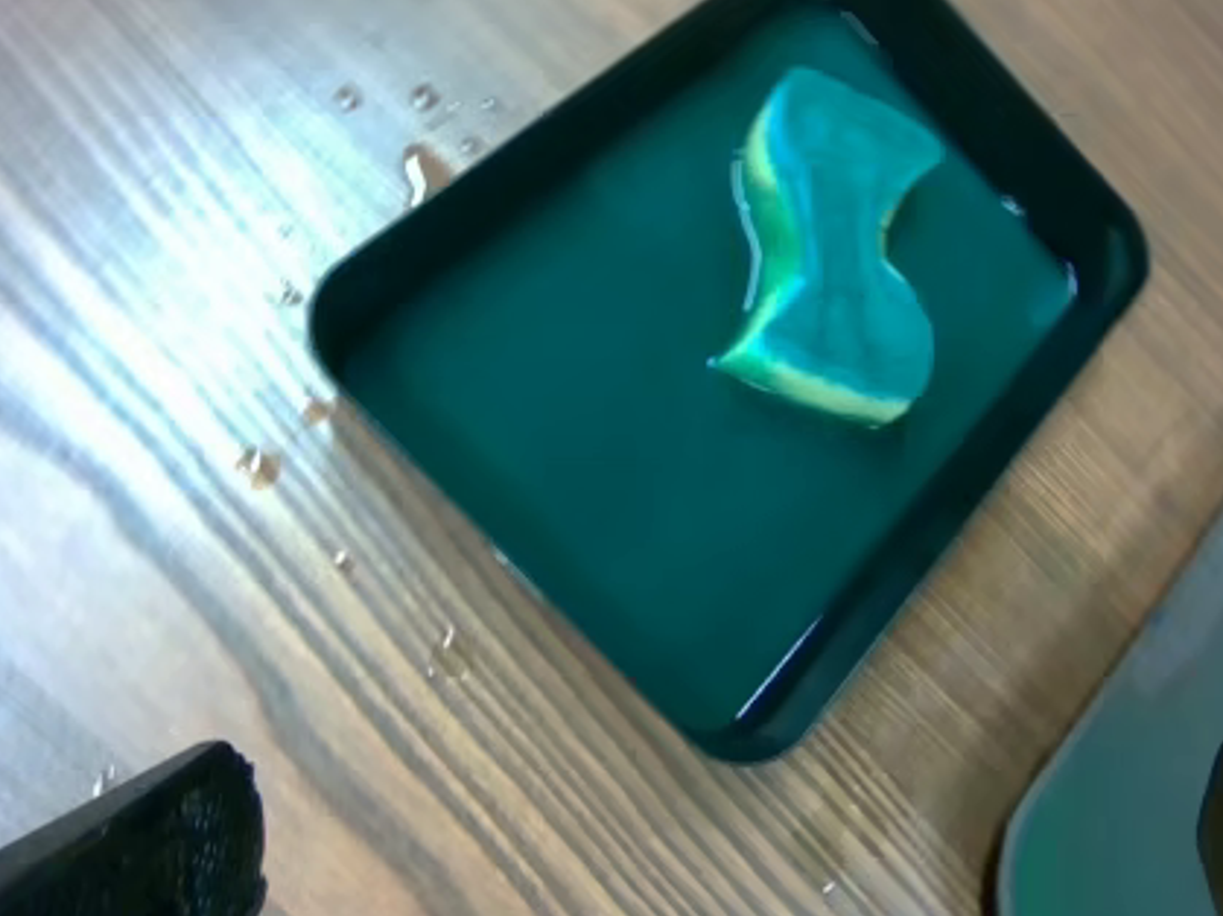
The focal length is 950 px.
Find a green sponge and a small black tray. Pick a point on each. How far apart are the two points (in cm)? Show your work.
Green sponge: at (830, 348), depth ≈ 31.5 cm
Small black tray: at (518, 325), depth ≈ 30.8 cm
Gap in the image plane ≈ 10.2 cm
Depth gap = 31.5 − 30.8 = 0.7 cm
Total distance = √(gap in the image plane² + depth gap²) = √(10.2² + 0.7²) = 10.2 cm
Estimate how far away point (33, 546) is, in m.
0.251
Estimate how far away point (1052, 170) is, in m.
0.369
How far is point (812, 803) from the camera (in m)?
0.313
